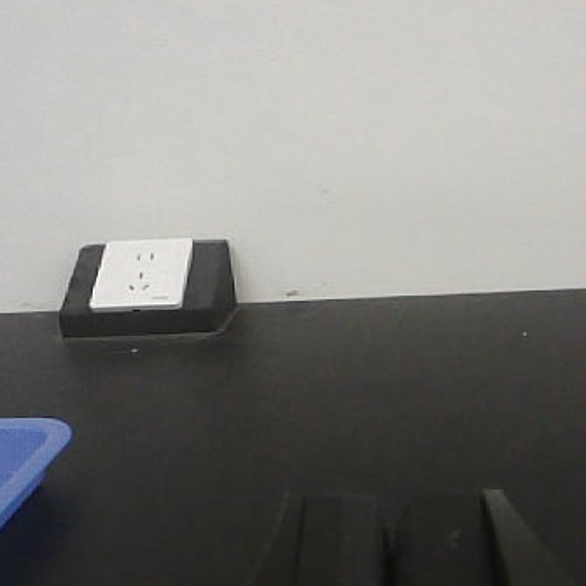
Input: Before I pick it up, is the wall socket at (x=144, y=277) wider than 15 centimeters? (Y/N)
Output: N
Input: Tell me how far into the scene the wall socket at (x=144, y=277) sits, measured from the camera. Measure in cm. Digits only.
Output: 83
